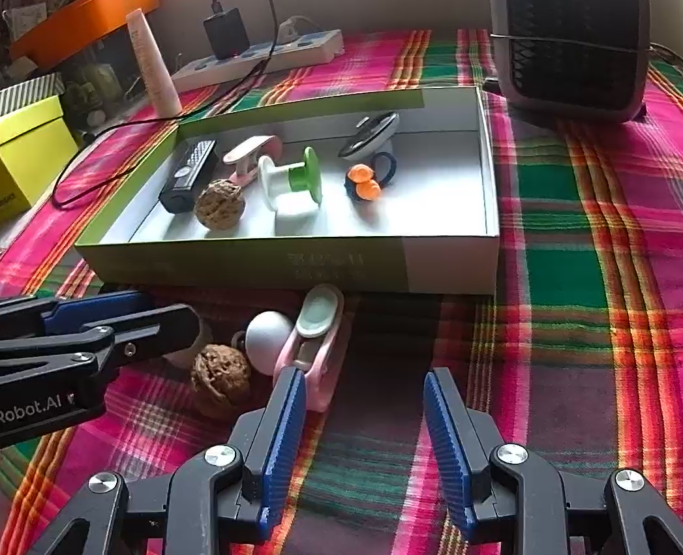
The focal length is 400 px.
Camera distance of point 287,286? No need to be exact. Answer: Roughly 19 centimetres
Camera distance of the pink clip at 319,346? No need to be exact. Answer: Roughly 15 centimetres
Camera distance of point 62,280? No need to be exact. Answer: Roughly 26 centimetres
